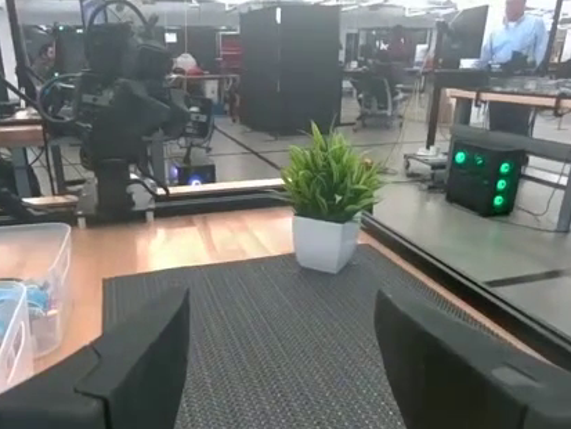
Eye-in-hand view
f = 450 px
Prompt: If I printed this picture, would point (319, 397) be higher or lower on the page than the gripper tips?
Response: Lower

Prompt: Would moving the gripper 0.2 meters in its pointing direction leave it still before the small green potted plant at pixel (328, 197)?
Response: Yep

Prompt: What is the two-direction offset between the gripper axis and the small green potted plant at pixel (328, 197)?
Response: Right: 0.080 meters and down: 0.080 meters

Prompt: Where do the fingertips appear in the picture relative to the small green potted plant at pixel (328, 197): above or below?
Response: Below

